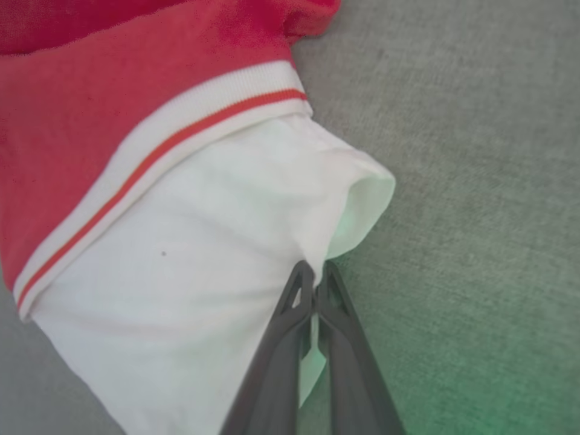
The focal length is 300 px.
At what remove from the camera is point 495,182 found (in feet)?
0.287

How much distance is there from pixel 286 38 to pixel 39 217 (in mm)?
142

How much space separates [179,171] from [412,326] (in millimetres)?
102

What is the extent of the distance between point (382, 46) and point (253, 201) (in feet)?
0.242

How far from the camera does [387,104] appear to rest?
0.102 metres

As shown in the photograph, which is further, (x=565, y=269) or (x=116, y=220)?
(x=116, y=220)

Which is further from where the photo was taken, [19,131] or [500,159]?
[19,131]

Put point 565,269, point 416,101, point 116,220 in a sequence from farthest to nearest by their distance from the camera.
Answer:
point 116,220, point 416,101, point 565,269

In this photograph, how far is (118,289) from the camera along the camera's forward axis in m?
0.127

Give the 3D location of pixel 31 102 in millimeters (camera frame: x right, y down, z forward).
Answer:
(-127, -56, 151)

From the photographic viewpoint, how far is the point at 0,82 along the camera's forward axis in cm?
15.6

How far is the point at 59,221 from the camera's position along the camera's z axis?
14.5cm

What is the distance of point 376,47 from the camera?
107mm

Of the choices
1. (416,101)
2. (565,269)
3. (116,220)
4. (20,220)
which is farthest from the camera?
(20,220)

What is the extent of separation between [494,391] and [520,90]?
92 millimetres

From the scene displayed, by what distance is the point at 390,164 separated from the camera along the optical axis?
3.86 inches

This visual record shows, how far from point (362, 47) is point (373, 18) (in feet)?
0.042

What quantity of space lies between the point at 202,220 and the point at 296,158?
42 millimetres

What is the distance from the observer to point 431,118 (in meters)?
0.097

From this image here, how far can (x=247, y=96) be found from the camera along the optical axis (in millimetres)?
110

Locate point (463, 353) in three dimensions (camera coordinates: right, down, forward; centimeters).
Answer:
(5.0, 3.9, 8.3)

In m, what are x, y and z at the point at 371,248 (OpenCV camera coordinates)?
(0.026, 0.010, 0.095)

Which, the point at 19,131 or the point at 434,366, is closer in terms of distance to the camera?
the point at 434,366
